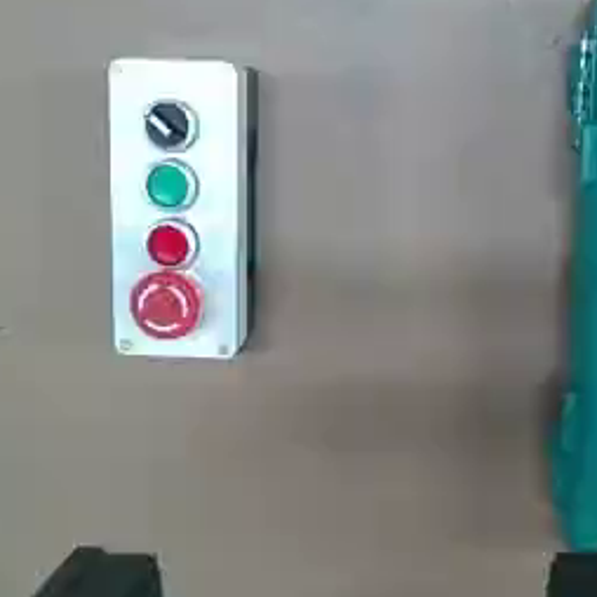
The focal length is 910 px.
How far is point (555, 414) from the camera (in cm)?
60.6
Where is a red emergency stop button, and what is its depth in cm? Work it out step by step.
Location: (165, 306)
Edges: (130, 305), (200, 305)
Size in pixels = 200 - 130 = 70 px
True size ≈ 3.9 cm
Depth = focal length * true size / size in pixels = 910 * 3.9 / 70 = 50.7 cm
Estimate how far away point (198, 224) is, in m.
0.513
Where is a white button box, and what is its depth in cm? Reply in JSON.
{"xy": [177, 208], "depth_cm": 50.8}
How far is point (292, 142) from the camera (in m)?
0.572
